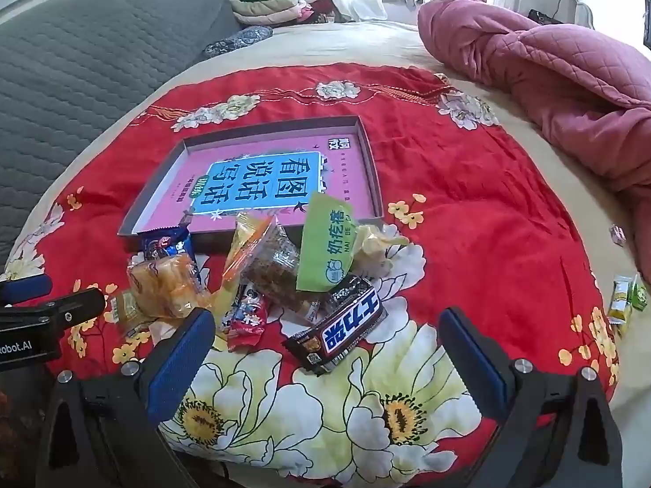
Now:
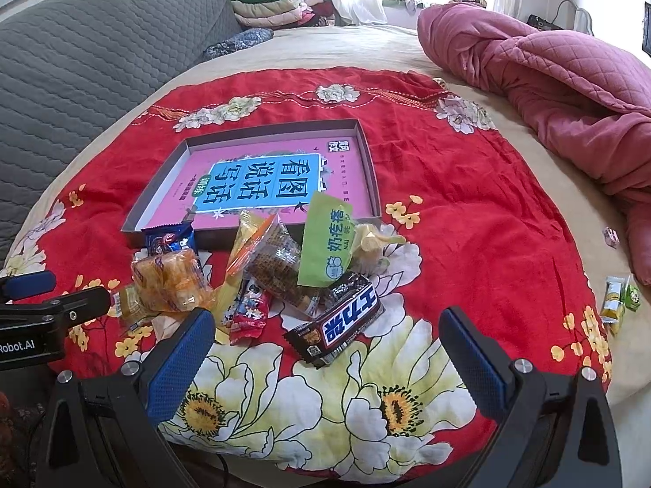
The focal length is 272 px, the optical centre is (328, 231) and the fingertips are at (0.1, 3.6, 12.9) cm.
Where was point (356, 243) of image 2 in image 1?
[357, 245]
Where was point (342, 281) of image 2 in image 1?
[343, 285]
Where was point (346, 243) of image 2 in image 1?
[346, 245]
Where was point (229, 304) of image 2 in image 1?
[226, 310]
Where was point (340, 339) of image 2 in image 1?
[342, 346]
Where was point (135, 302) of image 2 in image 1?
[132, 308]
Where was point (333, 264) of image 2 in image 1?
[334, 268]
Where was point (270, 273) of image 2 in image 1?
[268, 277]
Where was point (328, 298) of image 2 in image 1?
[329, 303]
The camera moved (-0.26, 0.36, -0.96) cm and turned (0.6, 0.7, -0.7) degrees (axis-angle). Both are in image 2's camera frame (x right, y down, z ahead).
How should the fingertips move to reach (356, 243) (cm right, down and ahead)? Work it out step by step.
Match in image 1: (357, 245)
Lens distortion: small
With the camera's turn undone = (357, 245) rotated by (-0.6, -0.7, 0.7) degrees = (353, 248)
Disparity in y = 248 − 243 = 5 px, too small to triangulate
Depth by eye ≈ 22.5 cm
Right of the camera = (x − centre x) × depth / focal length = (356 − 328) × 22.5 / 272 = 2.3 cm
Down from the camera = (y − centre y) × depth / focal length = (243 − 231) × 22.5 / 272 = 1.0 cm
Offset = (right, down, depth) − fingertips = (2.3, 1.0, 22.5) − (0.1, 3.6, 12.9) = (2.2, -2.6, 9.6) cm
Is that point where the fingertips would close? no
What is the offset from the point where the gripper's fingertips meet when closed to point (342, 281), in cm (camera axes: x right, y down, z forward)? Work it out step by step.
Match in image 1: (343, 285)
Lens distortion: small
With the camera's turn undone = (343, 285) rotated by (-0.6, -0.7, 0.7) degrees = (339, 288)
Disparity in y = 288 − 281 = 7 px, too small to triangulate
Depth by eye ≈ 22.0 cm
Right of the camera = (x − centre x) × depth / focal length = (342 − 328) × 22.0 / 272 = 1.1 cm
Down from the camera = (y − centre y) × depth / focal length = (281 − 231) × 22.0 / 272 = 4.0 cm
Offset = (right, down, depth) − fingertips = (1.1, 4.0, 22.0) − (0.1, 3.6, 12.9) = (1.0, 0.4, 9.1) cm
Is that point where the fingertips would close? no
